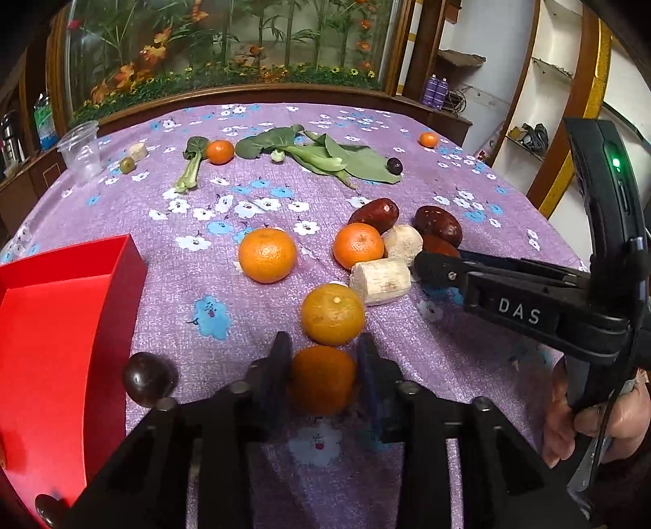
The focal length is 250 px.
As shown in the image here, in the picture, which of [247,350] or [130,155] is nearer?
[247,350]

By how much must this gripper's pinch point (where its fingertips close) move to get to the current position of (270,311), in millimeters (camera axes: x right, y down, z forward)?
(-31, -13, 11)

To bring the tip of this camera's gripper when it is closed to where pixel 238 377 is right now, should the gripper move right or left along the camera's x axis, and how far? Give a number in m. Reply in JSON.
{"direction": "left", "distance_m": 0.043}

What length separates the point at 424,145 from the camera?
41.9 cm

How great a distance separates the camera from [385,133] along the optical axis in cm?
43.0

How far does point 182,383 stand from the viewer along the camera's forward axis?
0.344 ft

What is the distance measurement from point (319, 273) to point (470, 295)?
0.096 metres

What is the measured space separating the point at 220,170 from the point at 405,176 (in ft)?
0.749

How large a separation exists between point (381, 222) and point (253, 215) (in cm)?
10.1

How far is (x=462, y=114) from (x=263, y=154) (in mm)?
1694

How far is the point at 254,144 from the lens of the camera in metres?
0.279

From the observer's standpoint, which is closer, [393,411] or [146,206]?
[393,411]

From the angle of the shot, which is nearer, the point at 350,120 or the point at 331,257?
the point at 331,257

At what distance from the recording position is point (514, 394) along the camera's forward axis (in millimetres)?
119

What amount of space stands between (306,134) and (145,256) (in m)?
0.303

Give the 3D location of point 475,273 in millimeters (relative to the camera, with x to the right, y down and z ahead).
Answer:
(67, 0, 97)

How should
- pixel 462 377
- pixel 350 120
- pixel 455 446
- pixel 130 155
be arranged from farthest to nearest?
pixel 350 120, pixel 130 155, pixel 462 377, pixel 455 446

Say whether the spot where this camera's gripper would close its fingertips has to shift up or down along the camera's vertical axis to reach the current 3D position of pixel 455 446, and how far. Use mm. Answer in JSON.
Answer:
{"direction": "down", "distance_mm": 57}

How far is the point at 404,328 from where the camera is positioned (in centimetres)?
14.8

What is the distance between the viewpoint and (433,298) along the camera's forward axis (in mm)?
167

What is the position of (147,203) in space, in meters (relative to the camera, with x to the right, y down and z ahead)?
(-0.178, -0.071, 0.197)

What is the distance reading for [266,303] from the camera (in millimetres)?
145

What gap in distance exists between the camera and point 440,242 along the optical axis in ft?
0.559

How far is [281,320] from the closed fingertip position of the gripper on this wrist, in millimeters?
27

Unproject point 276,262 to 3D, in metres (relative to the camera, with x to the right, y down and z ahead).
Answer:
(-0.027, -0.007, 0.142)

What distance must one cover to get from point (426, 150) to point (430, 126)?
1108mm

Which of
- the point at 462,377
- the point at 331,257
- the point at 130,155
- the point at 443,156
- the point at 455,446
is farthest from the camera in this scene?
the point at 443,156
